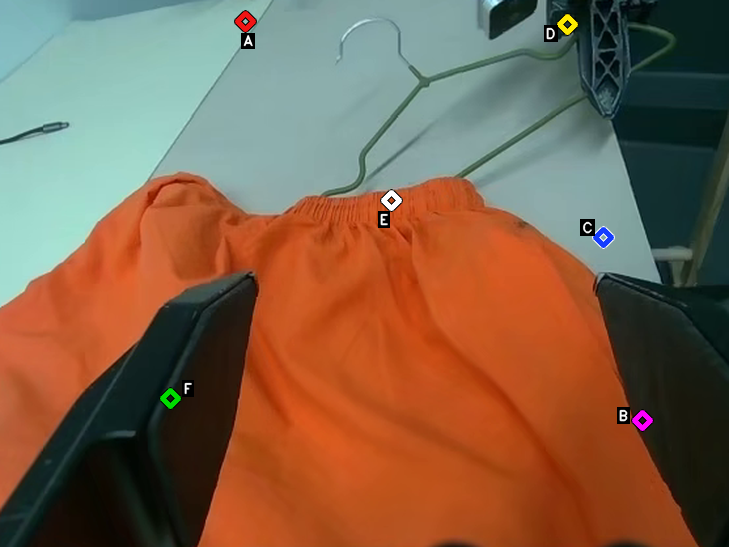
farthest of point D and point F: Point D
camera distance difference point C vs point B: 20.2 cm
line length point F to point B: 7.7 cm
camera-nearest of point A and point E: Point E
